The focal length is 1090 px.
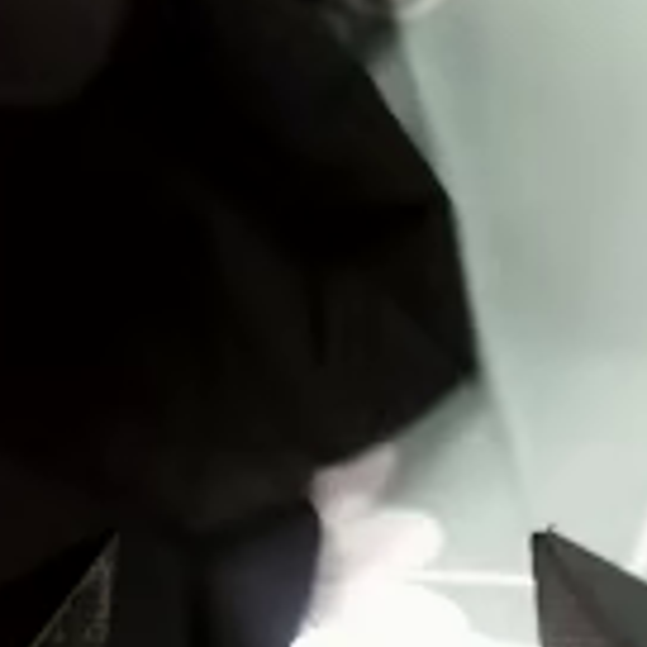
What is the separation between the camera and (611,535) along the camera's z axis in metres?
0.212

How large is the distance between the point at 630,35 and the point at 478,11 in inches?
1.10

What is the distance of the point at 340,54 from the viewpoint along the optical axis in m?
0.206

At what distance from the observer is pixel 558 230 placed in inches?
7.77

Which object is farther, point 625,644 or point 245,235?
point 245,235

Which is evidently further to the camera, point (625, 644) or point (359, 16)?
point (359, 16)

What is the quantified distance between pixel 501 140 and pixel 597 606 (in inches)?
3.30

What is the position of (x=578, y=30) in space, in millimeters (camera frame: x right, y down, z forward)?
(42, -49, 184)

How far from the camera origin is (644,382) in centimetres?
19.8

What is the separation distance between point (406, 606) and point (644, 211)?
11.1cm

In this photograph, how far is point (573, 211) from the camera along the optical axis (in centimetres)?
19.5

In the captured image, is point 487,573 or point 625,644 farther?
point 487,573

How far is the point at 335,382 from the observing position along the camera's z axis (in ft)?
0.737

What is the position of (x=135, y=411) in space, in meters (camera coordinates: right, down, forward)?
(-0.042, 0.020, 0.241)

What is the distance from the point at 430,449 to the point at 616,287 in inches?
2.25

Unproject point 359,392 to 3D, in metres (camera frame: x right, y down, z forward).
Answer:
(0.007, 0.014, 0.224)

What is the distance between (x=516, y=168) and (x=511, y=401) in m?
0.047

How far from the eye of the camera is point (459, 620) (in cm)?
24.2

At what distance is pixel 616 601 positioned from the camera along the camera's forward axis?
159mm

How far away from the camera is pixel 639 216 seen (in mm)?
188

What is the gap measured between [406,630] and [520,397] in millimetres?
71
